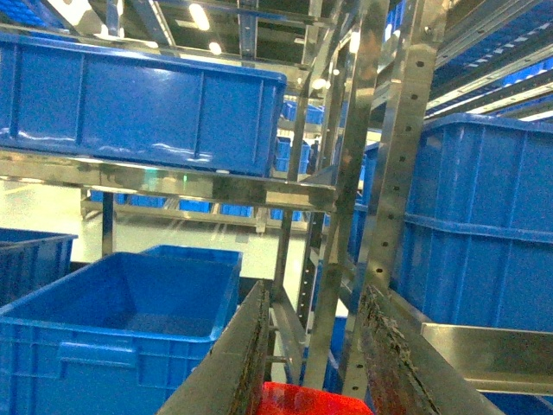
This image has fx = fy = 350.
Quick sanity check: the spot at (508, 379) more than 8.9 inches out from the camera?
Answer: yep
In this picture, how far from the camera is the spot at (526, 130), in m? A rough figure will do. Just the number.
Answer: 0.50
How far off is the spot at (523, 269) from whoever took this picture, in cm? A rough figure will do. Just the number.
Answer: 53
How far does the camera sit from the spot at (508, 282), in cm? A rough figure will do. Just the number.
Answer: 53
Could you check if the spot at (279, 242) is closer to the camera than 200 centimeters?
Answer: yep
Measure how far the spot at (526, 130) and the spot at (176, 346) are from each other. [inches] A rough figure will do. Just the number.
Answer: 23
